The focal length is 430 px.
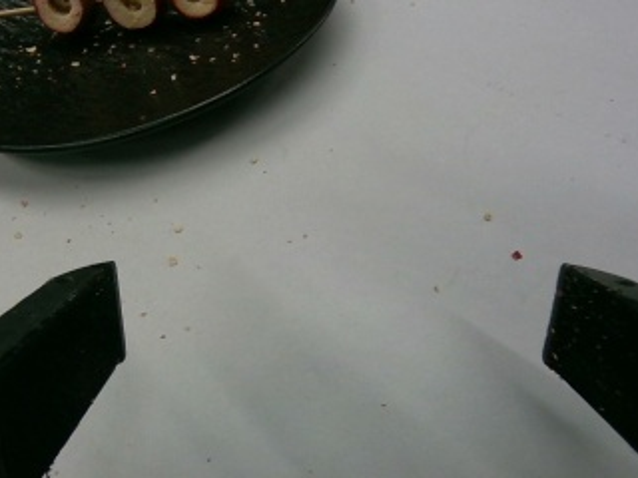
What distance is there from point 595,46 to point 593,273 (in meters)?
0.149

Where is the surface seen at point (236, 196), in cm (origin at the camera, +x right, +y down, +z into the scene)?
(-3.0, -1.6, 15.6)

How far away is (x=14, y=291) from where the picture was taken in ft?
0.459

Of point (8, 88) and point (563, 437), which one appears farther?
point (8, 88)

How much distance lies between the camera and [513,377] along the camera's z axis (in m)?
0.112

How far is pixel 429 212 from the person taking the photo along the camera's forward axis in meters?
0.144

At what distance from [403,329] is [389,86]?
0.356 ft

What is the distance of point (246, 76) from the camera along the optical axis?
0.161 meters

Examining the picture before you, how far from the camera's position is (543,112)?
16.5 centimetres

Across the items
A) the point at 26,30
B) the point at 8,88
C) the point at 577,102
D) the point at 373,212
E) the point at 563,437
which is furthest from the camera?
the point at 26,30

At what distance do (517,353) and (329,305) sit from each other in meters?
0.051

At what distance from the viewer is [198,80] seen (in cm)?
17.7

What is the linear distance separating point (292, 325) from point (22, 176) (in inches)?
5.36

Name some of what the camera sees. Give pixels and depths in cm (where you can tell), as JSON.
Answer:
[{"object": "skewer", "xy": [132, 8]}, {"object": "plate", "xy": [118, 84], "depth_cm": 18.7}]

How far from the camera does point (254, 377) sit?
0.384 feet

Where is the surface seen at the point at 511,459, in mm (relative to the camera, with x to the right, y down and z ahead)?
(44, 50, 101)

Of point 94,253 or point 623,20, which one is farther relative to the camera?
point 623,20

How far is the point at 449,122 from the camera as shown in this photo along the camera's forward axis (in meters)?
0.167
